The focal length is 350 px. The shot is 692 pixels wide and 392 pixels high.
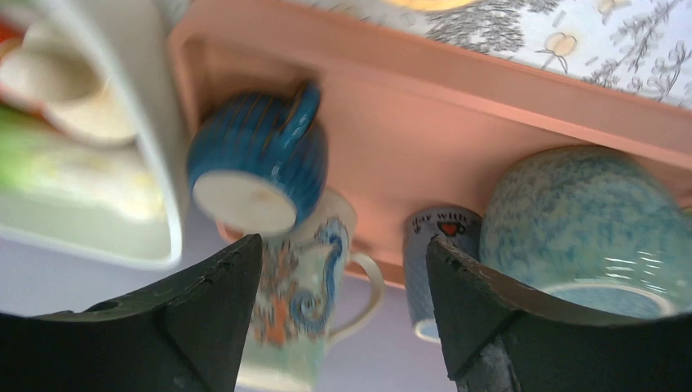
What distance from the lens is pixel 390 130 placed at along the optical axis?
22.8cm

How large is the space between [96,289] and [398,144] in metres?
0.318

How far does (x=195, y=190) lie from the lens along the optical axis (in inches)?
8.05

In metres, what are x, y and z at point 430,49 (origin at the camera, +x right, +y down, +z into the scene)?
(0.045, -0.081, 0.189)

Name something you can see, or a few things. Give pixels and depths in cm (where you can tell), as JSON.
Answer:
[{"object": "pink tray", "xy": [457, 106]}, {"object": "dark blue mug", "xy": [261, 163], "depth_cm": 18.7}, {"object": "teal cup", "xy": [587, 220], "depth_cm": 16.8}, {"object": "patterned mug", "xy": [298, 302], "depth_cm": 23.0}, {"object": "small blue heart mug", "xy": [445, 229], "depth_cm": 26.3}]

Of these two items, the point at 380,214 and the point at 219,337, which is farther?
the point at 380,214

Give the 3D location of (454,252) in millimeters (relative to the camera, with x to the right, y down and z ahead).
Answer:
(36, 18, 119)

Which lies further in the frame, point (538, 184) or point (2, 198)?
point (2, 198)

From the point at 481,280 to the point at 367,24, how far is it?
154 millimetres

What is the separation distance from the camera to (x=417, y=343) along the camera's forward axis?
365 millimetres

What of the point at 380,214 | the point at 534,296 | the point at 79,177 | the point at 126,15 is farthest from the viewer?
the point at 380,214

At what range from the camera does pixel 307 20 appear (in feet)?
0.604

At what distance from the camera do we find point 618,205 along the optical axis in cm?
16.9

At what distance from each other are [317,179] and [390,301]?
218 millimetres

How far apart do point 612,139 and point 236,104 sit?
20.6cm

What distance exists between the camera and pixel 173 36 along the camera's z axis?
0.579 feet

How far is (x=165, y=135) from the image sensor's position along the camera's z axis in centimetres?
19.5

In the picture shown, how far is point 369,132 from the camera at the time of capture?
0.233 metres
